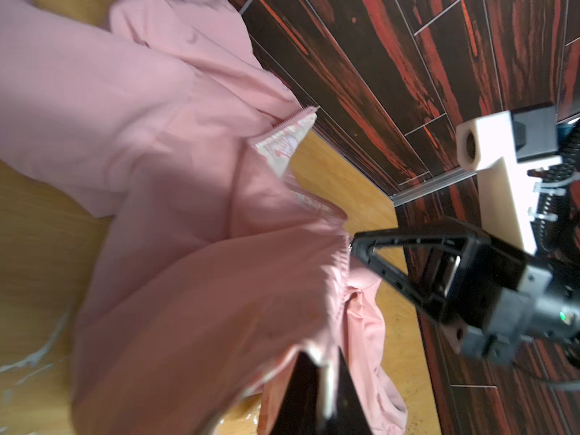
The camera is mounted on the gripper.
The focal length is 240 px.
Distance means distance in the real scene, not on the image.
The estimated distance from point 570,260 to point 39,372 is 39.5 centimeters.
In this photo, of point 179,25 and point 404,73, the more distant one is point 404,73.
Subtracting the depth of point 570,260 from that of point 39,372 gives 2.8 centimeters.
The distance between the camera and point 532,75 comes out to 48.3 centimeters.
In camera coordinates, point 129,270 has a depth of 21.6 centimeters.
Point 51,364 is at a depth of 19.5 centimeters.
